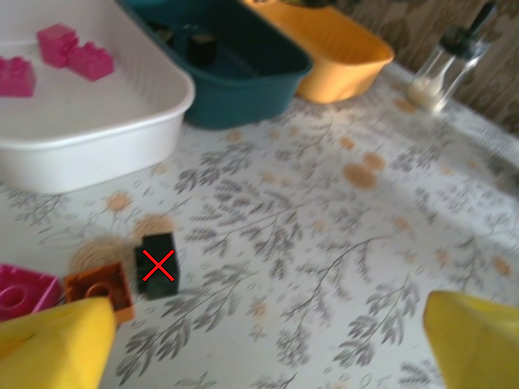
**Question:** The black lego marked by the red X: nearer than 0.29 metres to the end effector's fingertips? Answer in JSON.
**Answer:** {"answer": true}

